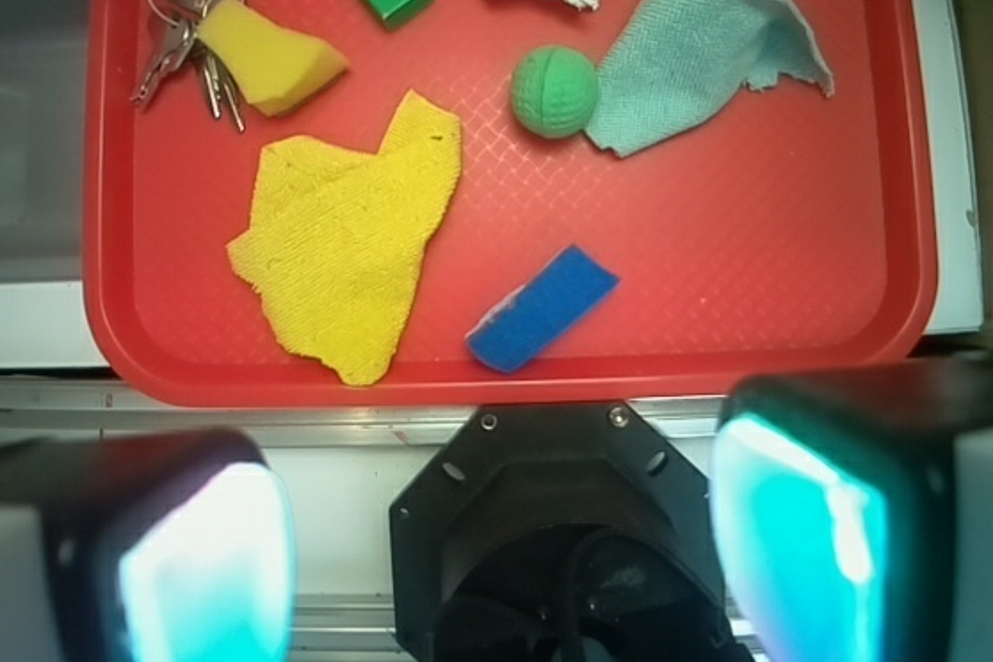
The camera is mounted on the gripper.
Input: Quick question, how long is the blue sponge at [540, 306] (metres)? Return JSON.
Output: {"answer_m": 0.070}
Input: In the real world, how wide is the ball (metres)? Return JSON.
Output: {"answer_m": 0.040}
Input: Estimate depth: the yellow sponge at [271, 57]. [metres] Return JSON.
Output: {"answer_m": 0.263}
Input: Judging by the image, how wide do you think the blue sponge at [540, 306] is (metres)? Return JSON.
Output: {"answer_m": 0.028}
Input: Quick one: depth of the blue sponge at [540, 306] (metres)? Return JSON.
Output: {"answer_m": 0.270}
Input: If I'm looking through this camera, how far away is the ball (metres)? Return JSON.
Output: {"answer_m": 0.253}
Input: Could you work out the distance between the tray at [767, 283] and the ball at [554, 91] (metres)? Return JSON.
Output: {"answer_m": 0.143}
